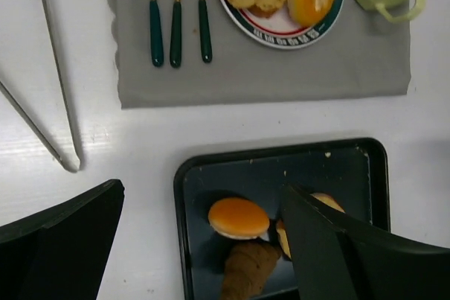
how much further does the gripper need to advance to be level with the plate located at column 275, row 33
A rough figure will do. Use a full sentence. Counting only the direction the gripper points, the plate located at column 275, row 33 is ahead of the jaw tips by 30cm.
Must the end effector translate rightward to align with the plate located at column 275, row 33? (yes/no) Yes.
